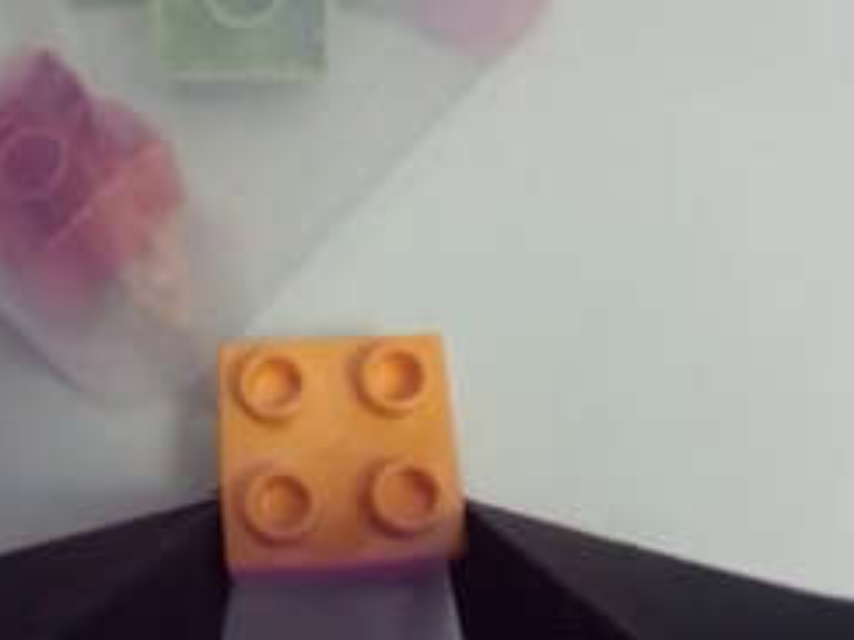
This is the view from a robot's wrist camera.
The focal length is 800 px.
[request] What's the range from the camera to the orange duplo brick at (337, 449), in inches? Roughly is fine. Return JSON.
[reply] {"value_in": 4}
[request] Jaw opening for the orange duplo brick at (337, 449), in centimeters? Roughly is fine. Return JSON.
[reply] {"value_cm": 3}
